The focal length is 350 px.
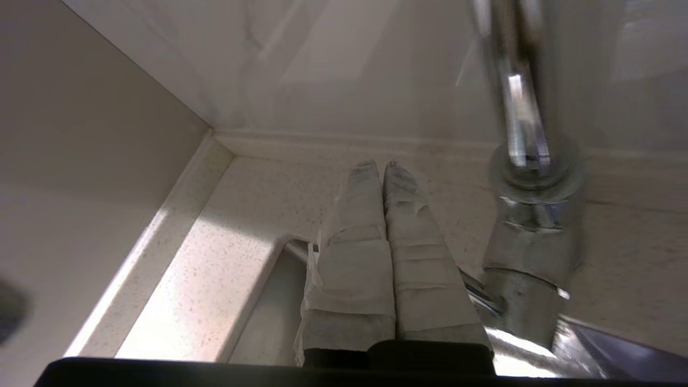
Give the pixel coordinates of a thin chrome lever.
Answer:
(484, 298)

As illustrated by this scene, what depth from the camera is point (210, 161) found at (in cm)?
52.5
